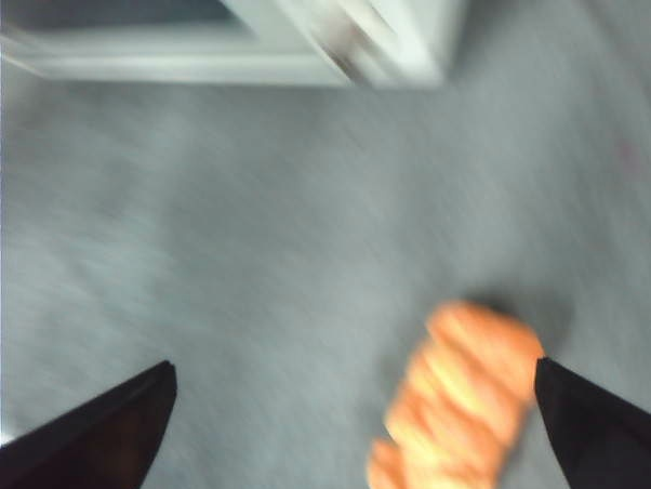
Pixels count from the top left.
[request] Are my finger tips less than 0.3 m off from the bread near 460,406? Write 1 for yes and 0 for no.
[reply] 1
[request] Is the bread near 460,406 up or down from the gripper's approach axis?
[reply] down
